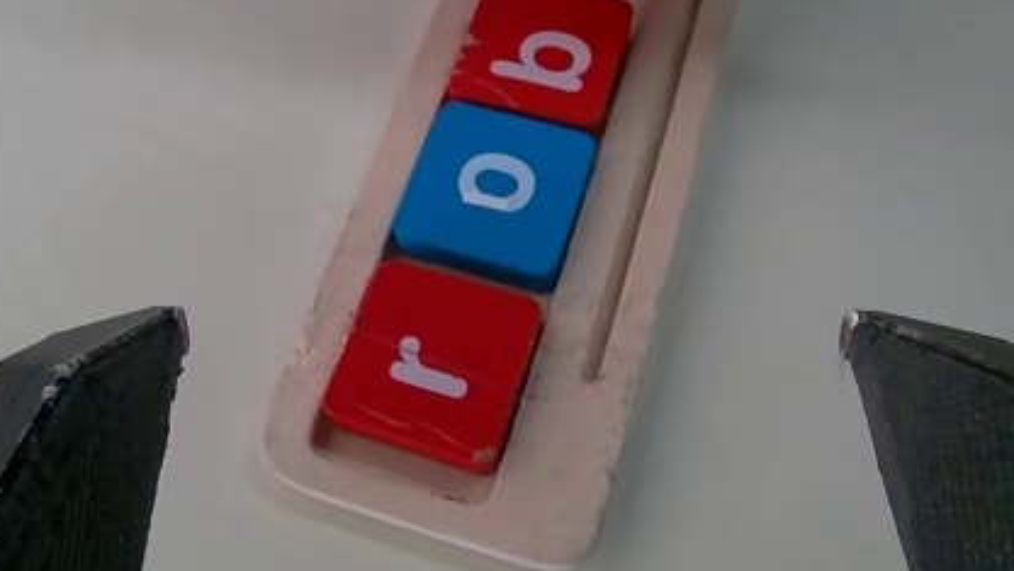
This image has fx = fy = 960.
Q1. teleop here, will the blue block near [497, 183] fit between the pads at 50 millimeters open?
A1. Yep.

Q2. Looking at this photo, what's the depth of the blue block near [497, 183]? (in mm)
A2. 178

